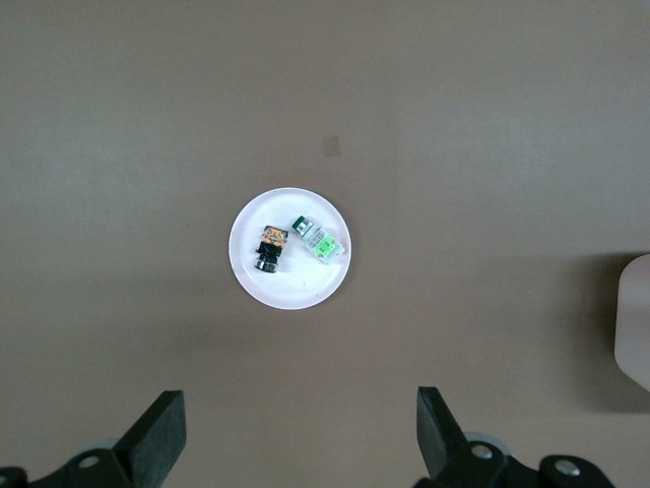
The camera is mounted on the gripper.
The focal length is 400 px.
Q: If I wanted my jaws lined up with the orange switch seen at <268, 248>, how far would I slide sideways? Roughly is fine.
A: Left: 8 cm
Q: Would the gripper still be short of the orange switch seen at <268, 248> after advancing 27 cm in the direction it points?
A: Yep
